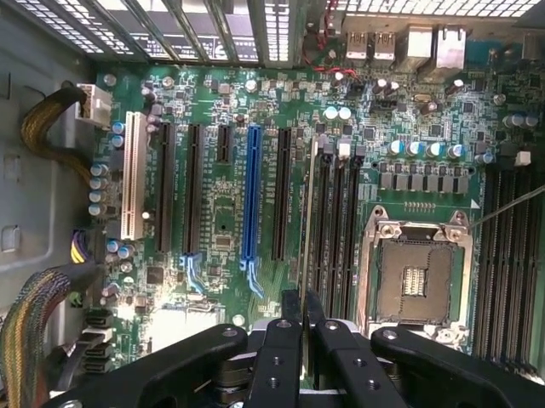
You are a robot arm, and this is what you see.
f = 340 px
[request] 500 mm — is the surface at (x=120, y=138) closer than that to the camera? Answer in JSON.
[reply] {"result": true}
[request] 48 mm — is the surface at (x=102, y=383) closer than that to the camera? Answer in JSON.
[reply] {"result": false}
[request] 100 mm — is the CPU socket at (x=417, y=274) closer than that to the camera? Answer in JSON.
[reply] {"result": false}
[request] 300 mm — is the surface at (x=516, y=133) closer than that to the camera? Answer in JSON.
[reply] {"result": true}
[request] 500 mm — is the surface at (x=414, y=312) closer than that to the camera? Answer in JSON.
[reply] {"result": true}
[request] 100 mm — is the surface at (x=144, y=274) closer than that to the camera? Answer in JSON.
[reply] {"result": false}
